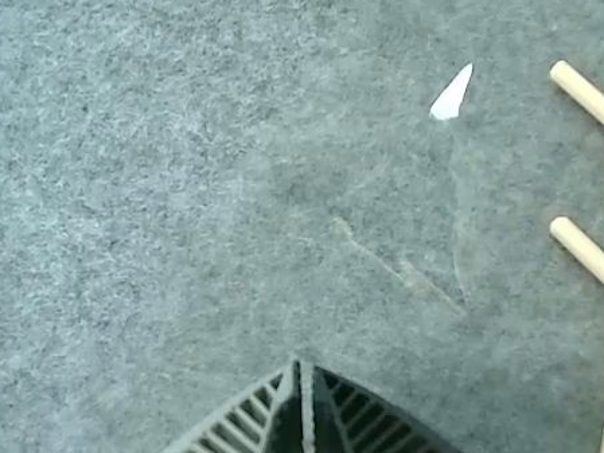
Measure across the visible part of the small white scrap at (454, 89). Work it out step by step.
Actual span ≈ 1.6 cm
Edge pixels: (440, 120), (468, 63)
Span in the image = √((468 − 440)² + (120 − 63)²) = 64 px
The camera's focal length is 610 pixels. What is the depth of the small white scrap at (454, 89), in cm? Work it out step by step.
Depth = focal length × actual span ÷ span in the image = 610 × 1.6 ÷ 64 = 15.2 cm
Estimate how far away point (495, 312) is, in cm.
14.4
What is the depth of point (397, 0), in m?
0.161
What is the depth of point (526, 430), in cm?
14.1
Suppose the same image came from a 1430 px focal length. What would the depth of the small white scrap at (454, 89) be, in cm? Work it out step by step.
Depth = focal length × actual span ÷ span in the image = 1430 × 1.6 ÷ 64 = 35.8 cm
